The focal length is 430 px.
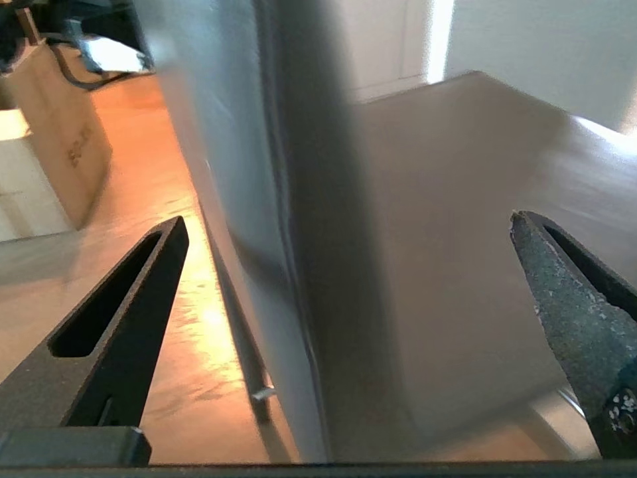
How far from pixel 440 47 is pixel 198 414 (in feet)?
2.719

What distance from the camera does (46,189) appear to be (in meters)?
1.189

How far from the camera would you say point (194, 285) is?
1116 millimetres

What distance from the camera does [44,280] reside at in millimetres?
1149

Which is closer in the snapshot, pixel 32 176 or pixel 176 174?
pixel 32 176

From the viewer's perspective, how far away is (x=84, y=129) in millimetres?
1464

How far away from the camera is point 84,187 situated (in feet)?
4.556

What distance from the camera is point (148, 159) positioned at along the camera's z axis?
1617mm

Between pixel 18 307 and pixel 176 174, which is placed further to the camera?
pixel 176 174

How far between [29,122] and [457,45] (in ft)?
3.528

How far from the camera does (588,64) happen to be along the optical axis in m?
0.926

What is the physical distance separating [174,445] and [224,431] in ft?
0.324

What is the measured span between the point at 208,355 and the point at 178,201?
0.617 metres

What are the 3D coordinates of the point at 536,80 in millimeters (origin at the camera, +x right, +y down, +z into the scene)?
(456, -330, 895)

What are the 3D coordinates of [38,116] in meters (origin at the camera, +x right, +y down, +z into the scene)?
(-0.769, -0.337, 1.183)

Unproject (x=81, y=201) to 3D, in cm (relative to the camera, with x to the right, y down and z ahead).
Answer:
(-74.4, -11.8, 135.2)

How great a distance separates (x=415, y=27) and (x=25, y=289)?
1.723 meters

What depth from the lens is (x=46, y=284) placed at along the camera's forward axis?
113.5cm

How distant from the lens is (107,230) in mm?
1295

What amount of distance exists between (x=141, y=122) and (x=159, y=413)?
1.397 metres

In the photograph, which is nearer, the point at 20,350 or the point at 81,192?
the point at 20,350
